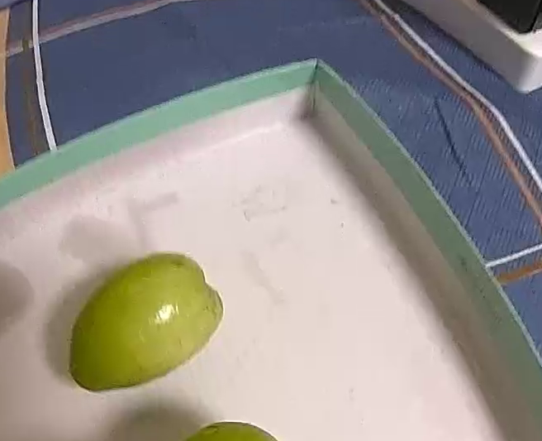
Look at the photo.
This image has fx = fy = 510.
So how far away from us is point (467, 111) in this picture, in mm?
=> 228 millimeters.
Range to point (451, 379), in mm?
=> 162 millimeters.
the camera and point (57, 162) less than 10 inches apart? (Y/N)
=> Y.
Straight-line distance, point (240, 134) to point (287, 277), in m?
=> 0.072 meters.
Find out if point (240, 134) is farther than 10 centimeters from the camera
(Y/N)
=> Y.
